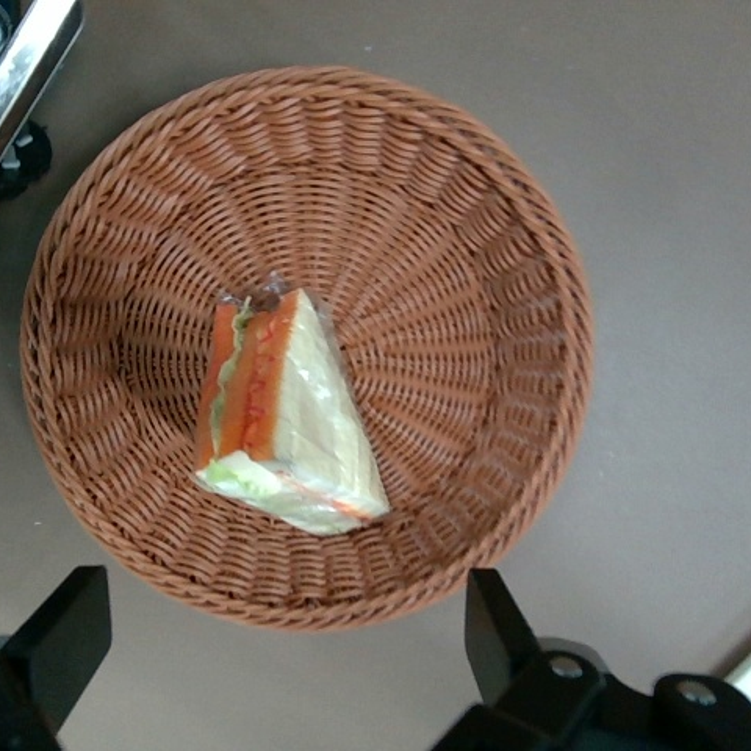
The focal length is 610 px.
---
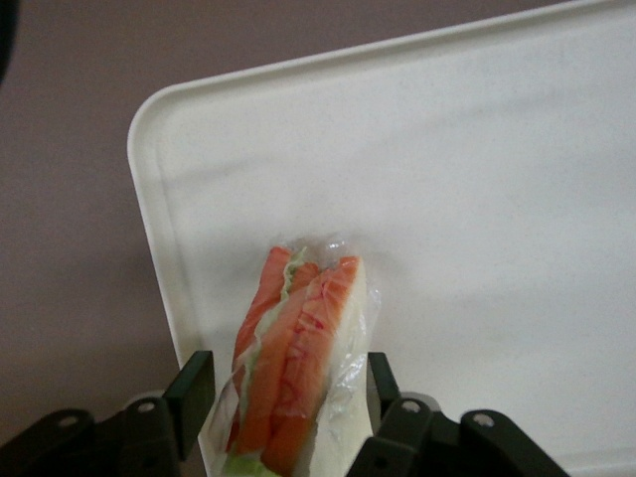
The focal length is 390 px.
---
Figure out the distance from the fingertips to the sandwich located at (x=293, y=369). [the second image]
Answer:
About 0.015 meters straight-line.
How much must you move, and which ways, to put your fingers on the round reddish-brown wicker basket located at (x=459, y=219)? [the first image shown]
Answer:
Move the gripper 0.080 meters right, 0.112 meters up and 0.189 meters forward.
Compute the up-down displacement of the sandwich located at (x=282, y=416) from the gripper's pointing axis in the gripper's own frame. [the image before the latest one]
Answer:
Approximately 0.024 meters up.
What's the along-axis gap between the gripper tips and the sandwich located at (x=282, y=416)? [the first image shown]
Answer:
Looks like 0.091 meters.
